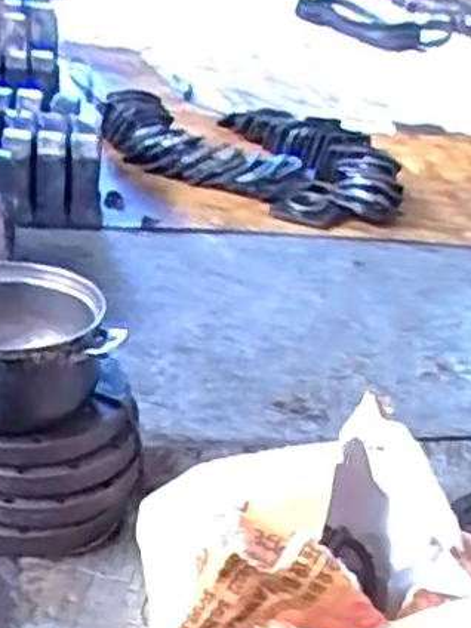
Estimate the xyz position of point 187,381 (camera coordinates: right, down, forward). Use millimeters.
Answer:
(-70, 99, 1338)

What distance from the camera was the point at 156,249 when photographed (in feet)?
5.59

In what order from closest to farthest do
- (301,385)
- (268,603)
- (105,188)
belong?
(268,603), (301,385), (105,188)

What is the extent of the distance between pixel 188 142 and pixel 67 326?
39.15 inches

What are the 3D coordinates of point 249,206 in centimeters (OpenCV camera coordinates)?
(2.9, -21.3, 188.3)

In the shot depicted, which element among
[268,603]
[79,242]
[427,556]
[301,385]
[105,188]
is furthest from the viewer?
[105,188]

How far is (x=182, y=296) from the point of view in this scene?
60.57 inches

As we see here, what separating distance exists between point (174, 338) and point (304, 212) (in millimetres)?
545

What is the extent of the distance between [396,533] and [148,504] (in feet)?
0.89

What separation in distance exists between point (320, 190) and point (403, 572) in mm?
1095

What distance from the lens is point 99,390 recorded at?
3.368 ft

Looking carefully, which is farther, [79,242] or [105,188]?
[105,188]

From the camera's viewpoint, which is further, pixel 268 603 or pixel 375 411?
pixel 375 411

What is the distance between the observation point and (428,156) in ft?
7.28

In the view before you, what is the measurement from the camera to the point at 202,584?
801 millimetres

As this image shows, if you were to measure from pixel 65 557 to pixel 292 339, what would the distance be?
0.59 m

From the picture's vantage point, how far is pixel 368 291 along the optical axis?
1625mm

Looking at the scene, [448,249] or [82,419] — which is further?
[448,249]

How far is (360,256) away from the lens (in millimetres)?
1708

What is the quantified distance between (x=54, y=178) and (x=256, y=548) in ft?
3.57

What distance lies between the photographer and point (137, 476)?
103.9 centimetres

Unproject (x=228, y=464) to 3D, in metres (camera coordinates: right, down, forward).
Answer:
(-0.007, 0.162, 0.974)

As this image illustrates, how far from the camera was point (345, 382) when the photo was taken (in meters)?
1.37
